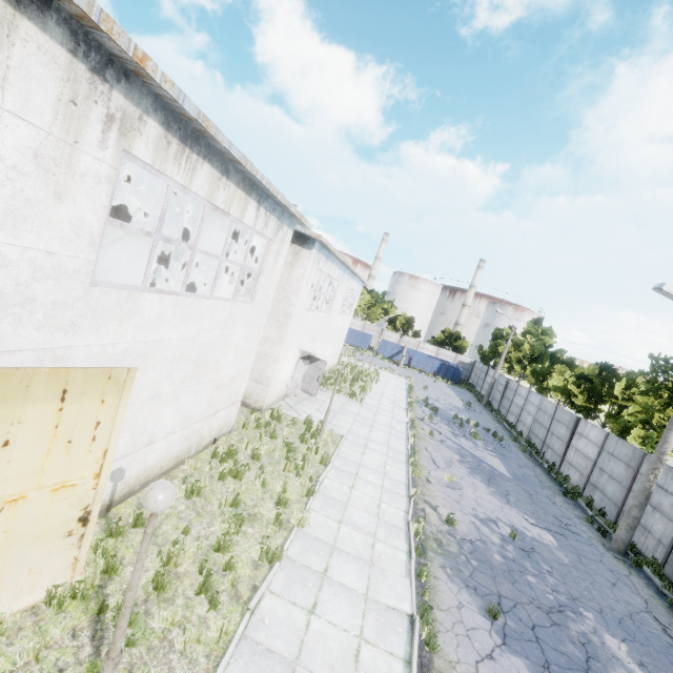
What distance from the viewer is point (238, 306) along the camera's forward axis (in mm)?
9719

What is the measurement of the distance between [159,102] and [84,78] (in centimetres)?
120

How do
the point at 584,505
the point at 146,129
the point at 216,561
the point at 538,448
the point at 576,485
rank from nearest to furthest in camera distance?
1. the point at 146,129
2. the point at 216,561
3. the point at 584,505
4. the point at 576,485
5. the point at 538,448

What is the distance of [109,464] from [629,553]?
716 inches

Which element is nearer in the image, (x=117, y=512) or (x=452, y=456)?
(x=117, y=512)

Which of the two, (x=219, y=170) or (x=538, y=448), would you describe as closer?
(x=219, y=170)

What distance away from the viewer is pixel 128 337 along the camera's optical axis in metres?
6.20

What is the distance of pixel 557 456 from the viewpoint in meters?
21.8

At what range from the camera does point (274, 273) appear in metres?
11.4

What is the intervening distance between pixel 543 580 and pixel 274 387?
11671 millimetres

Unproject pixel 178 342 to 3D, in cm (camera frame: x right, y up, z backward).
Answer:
(-359, -13, -764)

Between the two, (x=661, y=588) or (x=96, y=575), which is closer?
(x=96, y=575)

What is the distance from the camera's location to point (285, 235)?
11133 millimetres

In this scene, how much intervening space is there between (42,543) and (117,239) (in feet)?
36.8

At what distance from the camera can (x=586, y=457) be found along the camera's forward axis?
751 inches

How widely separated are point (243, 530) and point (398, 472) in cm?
749

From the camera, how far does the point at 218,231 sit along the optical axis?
12.0 metres

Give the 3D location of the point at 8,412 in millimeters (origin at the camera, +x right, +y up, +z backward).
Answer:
(-3939, -917, -4047)

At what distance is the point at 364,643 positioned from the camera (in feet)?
20.7

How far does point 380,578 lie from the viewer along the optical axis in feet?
25.9

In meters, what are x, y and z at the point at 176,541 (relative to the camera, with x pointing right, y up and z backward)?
(-3.31, -4.22, -6.95)

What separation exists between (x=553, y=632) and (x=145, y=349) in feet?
37.4

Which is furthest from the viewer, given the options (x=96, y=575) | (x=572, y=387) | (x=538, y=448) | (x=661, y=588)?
(x=572, y=387)
